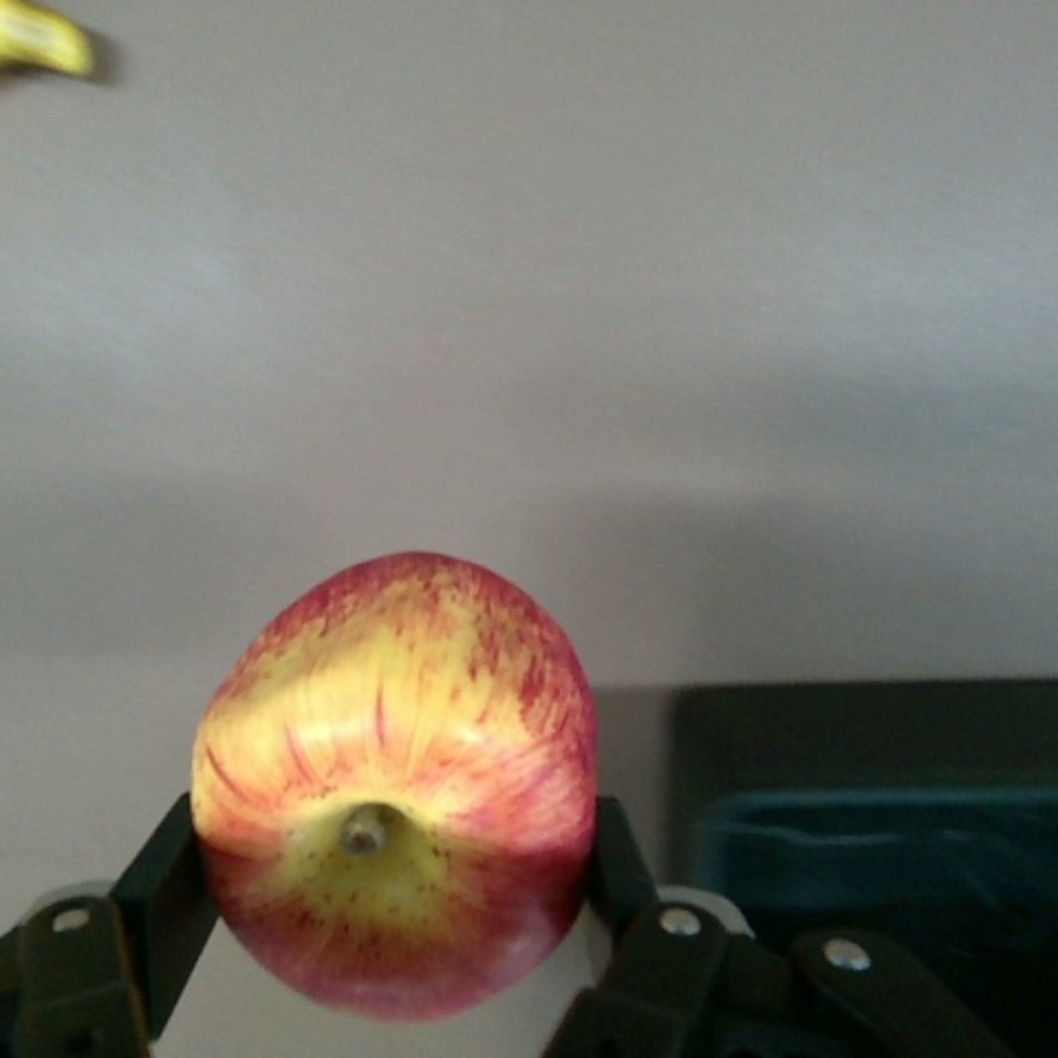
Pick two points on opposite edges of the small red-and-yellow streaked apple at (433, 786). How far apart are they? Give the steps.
True size ≈ 6.3 cm
Endpoints: (192, 786), (594, 786)
Size in pixels = 594 − 192 = 402 px
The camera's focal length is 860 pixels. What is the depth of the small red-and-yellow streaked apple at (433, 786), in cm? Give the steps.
Distance = focal length × true size ÷ size in pixels = 860 × 6.3 ÷ 402 = 13.5 cm
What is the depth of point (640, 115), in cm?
30.6
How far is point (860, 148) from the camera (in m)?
0.30
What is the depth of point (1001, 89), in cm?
29.9
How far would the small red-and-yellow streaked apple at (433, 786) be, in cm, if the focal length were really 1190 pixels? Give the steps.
Distance = focal length × true size ÷ size in pixels = 1190 × 6.3 ÷ 402 = 18.6 cm
